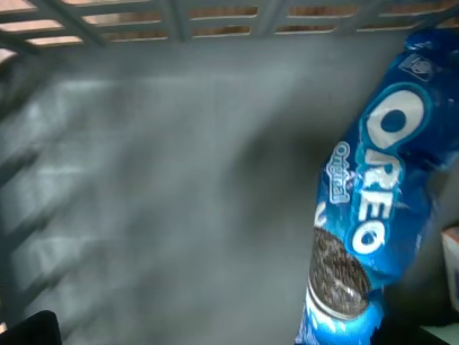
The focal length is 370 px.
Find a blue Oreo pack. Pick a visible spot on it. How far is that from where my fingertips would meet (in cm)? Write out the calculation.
Where the fingertips would meet: at (211, 333), depth ≈ 9.5 cm
Blue Oreo pack: at (451, 89), depth ≈ 15.7 cm
Forward = object depth − fingertip depth = 15.7 − 9.5 = 6.2 cm
Right of the fingertips ≈ 10.3 cm
Down from the fingertips ≈ -8.3 cm
Straight-line distance = √(forward² + right² + down²) = √(6.2² + 10.3² + (-8.3)²) = 14.6 cm
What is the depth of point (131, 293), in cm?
21.3
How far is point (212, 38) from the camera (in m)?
0.168
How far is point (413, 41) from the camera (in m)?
0.169
